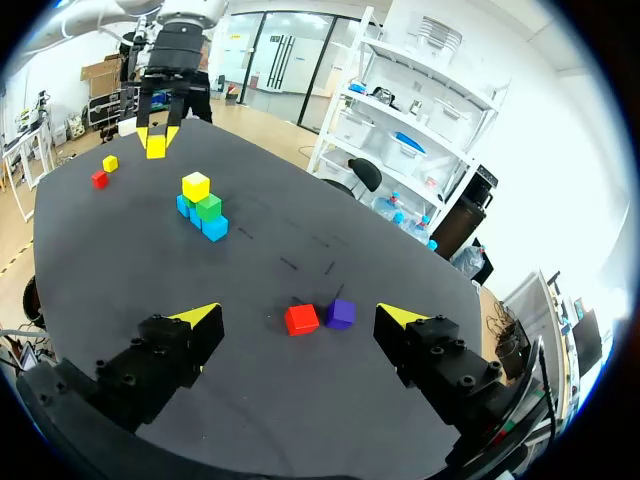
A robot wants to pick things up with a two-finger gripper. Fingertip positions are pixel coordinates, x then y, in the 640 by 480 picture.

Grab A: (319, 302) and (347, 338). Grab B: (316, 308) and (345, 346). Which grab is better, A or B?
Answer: A

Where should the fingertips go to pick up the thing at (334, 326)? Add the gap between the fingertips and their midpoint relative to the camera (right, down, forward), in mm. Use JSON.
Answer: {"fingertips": [[316, 308], [357, 325]], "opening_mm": 64, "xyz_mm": [44, 118, 275]}

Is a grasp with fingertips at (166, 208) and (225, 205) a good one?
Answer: No

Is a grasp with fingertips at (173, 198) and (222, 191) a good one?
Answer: Yes

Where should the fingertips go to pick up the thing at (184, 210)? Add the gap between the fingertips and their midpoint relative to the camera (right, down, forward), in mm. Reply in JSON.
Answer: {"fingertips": [[173, 197], [228, 195]], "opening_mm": 88, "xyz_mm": [-159, -56, 290]}

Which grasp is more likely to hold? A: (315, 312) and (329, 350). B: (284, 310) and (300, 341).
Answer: B

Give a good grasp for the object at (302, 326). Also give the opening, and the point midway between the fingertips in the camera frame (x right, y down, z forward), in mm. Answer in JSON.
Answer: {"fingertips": [[291, 304], [303, 343]], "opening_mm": 56, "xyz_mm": [-11, 116, 252]}

